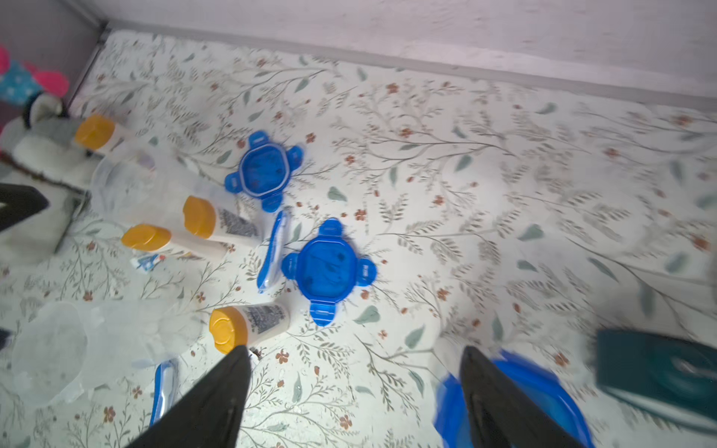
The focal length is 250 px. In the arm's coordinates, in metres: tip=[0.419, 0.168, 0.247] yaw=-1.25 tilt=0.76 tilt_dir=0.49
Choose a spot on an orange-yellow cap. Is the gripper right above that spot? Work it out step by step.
Orange-yellow cap: at (227, 324)
Spot straight below the gripper: (386, 317)
Offset right in the picture ≈ -0.136 m
Offset up in the picture ≈ 0.000 m
Picture right, in the arm's axes = (cos(yaw), sin(yaw)) = (cos(-1.25), sin(-1.25)) = (0.315, -0.949)
Picture up, in the arm's axes = (-sin(yaw), cos(yaw)) = (0.949, 0.315)
Move = offset right * picture right + offset up * picture up = -0.136 * (0.315, -0.949) + 0.000 * (0.949, 0.315) = (-0.043, 0.129) m
New position = tip + move = (0.419, 0.168) + (-0.043, 0.129) = (0.376, 0.297) m
Length of the move = sqrt((-0.043)^2 + 0.129^2) = 0.136 m
Lined up (within 0.02 m)? 0.136 >= 0.02, so no
